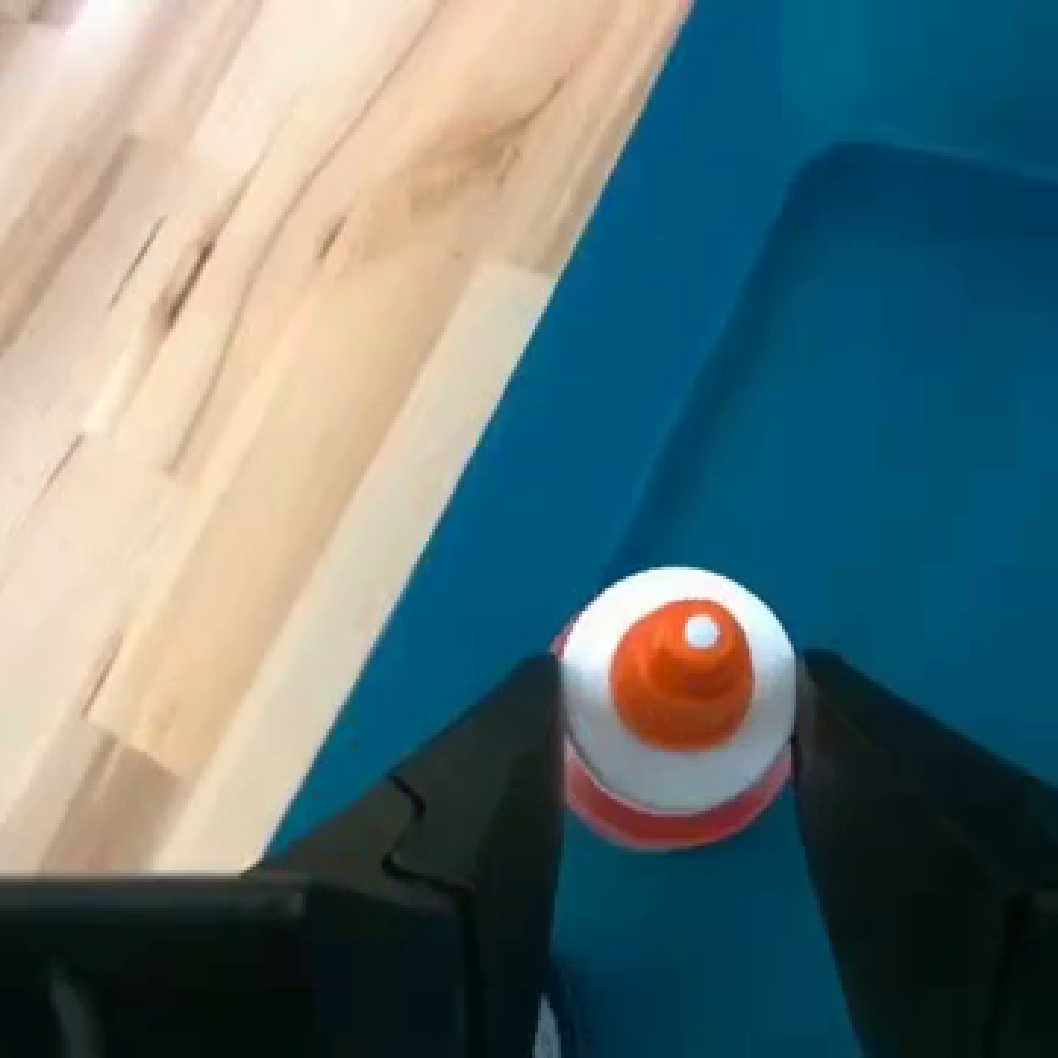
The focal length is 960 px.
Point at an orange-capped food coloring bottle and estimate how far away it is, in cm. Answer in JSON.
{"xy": [674, 650], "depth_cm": 9.6}
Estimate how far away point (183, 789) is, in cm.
22.5
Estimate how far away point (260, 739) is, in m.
0.224
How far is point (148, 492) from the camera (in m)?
0.250
